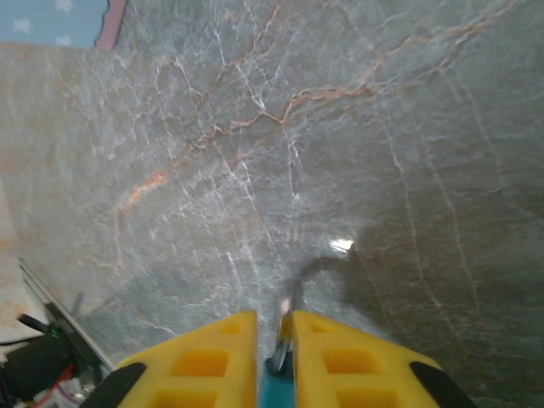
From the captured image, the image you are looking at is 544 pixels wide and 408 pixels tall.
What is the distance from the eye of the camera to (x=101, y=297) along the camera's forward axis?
28.8cm

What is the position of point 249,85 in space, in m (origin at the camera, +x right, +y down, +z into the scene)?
(-0.008, -0.037, 0.107)

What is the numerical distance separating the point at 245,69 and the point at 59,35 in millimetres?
99

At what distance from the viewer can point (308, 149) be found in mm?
96

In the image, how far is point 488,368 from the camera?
75mm

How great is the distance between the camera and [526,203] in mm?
63

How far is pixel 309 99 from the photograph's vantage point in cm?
9.2

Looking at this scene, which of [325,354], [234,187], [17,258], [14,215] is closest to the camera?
[325,354]

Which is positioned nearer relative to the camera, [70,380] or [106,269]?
[106,269]

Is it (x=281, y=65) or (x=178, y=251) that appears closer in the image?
(x=281, y=65)

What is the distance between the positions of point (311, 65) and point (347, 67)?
1.1 centimetres

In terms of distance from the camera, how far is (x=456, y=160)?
0.070m

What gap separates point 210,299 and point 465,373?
108mm

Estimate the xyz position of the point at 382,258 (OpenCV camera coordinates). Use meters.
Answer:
(0.028, 0.015, 0.088)

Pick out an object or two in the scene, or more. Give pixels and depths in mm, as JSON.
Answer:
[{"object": "padlock", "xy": [273, 389], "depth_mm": 99}]

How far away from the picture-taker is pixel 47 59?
24.1 centimetres

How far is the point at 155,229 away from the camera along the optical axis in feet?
0.590

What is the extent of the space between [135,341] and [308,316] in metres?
0.216
